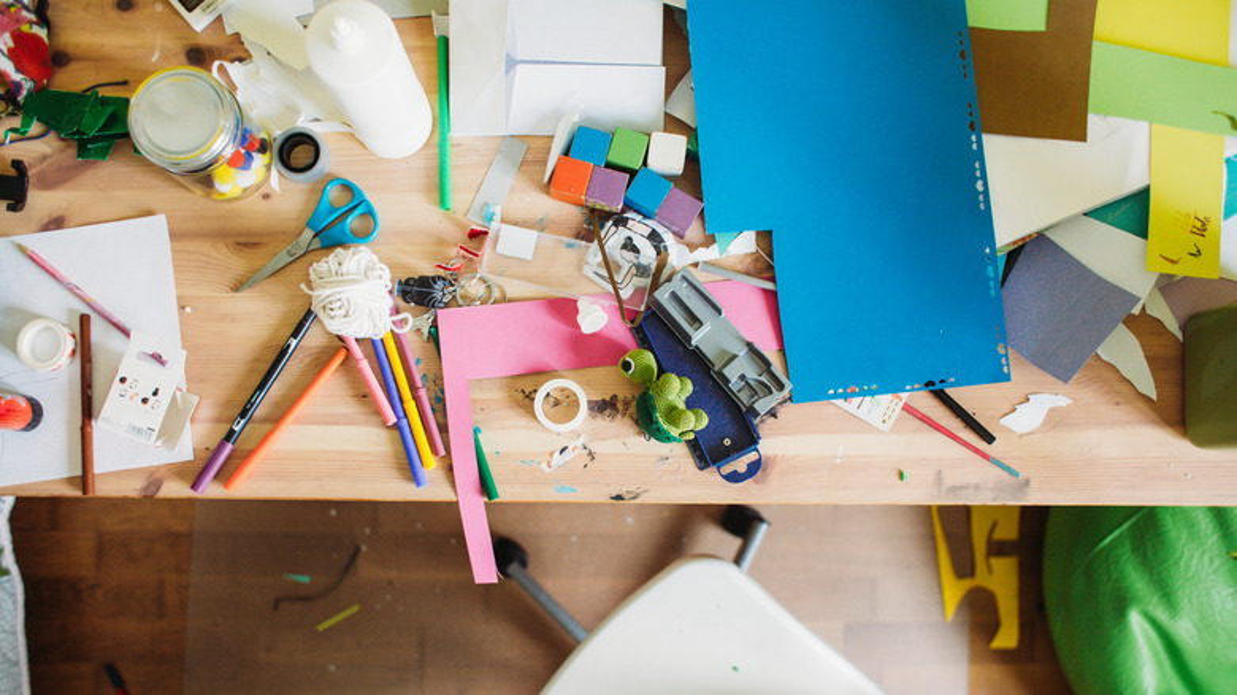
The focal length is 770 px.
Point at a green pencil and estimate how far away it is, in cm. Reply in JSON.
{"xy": [443, 113], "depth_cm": 64.7}
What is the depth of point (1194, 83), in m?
0.643
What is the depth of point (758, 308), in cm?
63.7
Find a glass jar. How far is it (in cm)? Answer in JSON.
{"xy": [199, 134], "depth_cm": 58.4}
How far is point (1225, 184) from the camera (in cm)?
64.7
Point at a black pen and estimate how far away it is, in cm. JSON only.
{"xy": [252, 403], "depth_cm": 61.5}
